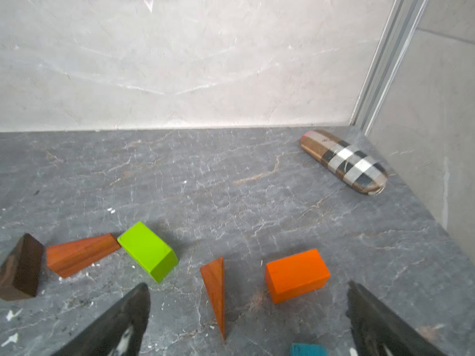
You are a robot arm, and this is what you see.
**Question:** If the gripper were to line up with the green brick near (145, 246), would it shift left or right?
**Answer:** left

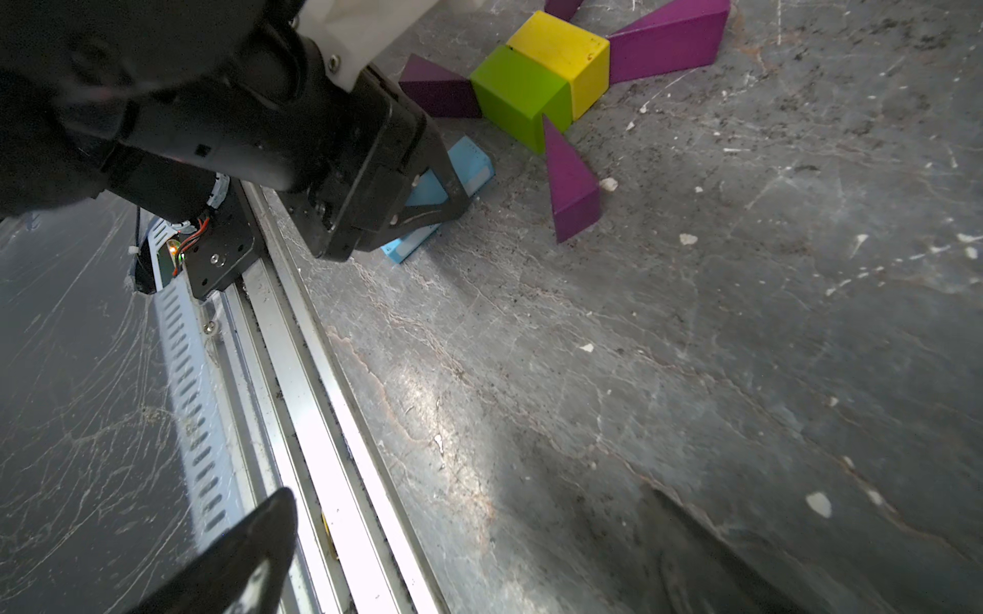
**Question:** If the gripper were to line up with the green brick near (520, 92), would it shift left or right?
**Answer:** right

